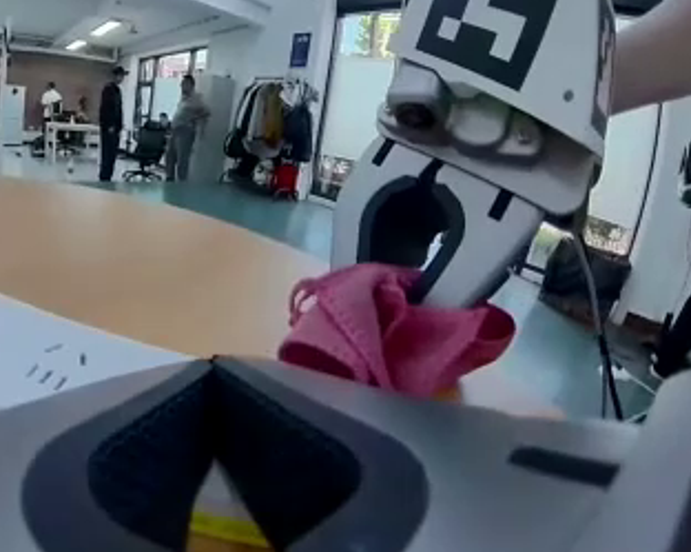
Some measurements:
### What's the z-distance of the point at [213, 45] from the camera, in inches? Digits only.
176

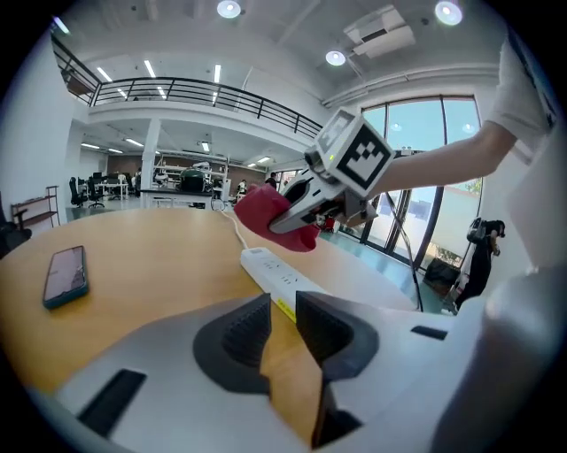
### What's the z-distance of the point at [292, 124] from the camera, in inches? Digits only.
156

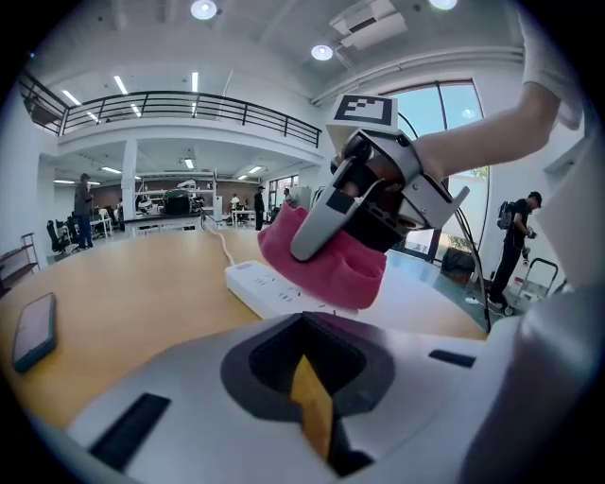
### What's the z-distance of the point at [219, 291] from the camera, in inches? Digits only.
8

